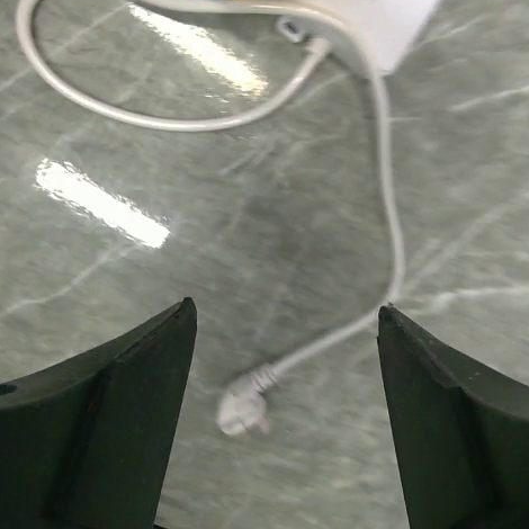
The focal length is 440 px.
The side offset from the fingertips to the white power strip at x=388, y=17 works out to 4.8 cm right.
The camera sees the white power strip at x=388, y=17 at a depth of 22.4 cm.
